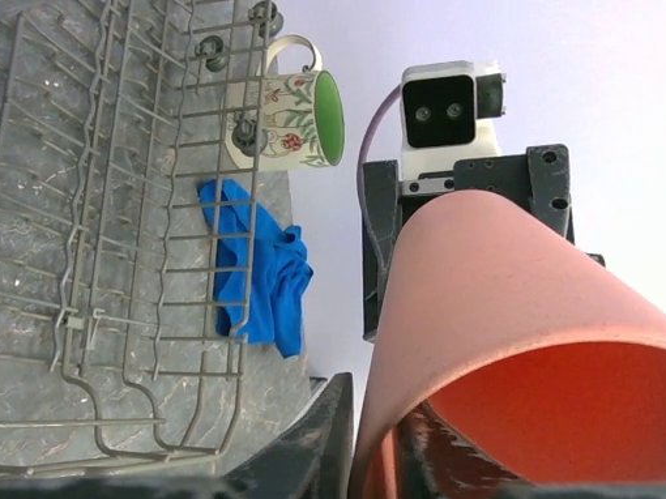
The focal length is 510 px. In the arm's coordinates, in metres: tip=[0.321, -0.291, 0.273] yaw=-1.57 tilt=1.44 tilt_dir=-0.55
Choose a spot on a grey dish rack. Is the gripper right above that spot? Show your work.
Grey dish rack: pixel (93, 111)
Spot straight below the gripper: (370, 378)
Offset right in the image ~ 0.136 m, after correcting for the viewing angle (in raw pixels, the point is left of the landing spot)
Offset up in the image ~ 0.193 m
Image right, in the arm's axes = (cos(yaw), sin(yaw)) = (cos(-1.57), sin(-1.57)) = (0.001, -1.000)
Image up, in the arm's axes = (-sin(yaw), cos(yaw)) = (1.000, 0.001)
Move = offset right * image right + offset up * image up = 0.136 * (0.001, -1.000) + 0.193 * (1.000, 0.001) = (0.193, -0.136) m
New position = tip + move = (0.321, -0.291) + (0.193, -0.136) = (0.514, -0.427) m
Distance to move = sqrt(0.193**2 + (-0.136)**2) = 0.236 m
Lined up (within 0.02 m)? 0.236 >= 0.02, so no
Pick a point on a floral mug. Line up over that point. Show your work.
Floral mug: pixel (302, 118)
Spot straight below the gripper: (370, 378)
Offset right in the image ~ 0.321 m, after correcting for the viewing angle (in raw pixels, the point is left of the landing spot)
Offset up in the image ~ 0.271 m
Image right, in the arm's axes = (cos(yaw), sin(yaw)) = (cos(-1.57), sin(-1.57)) = (0.001, -1.000)
Image up, in the arm's axes = (-sin(yaw), cos(yaw)) = (1.000, 0.001)
Move = offset right * image right + offset up * image up = 0.321 * (0.001, -1.000) + 0.271 * (1.000, 0.001) = (0.271, -0.321) m
New position = tip + move = (0.321, -0.291) + (0.271, -0.321) = (0.592, -0.612) m
Distance to move = sqrt(0.271**2 + (-0.321)**2) = 0.420 m
Lined up before moving (within 0.02 m)? 0.420 >= 0.02, so no
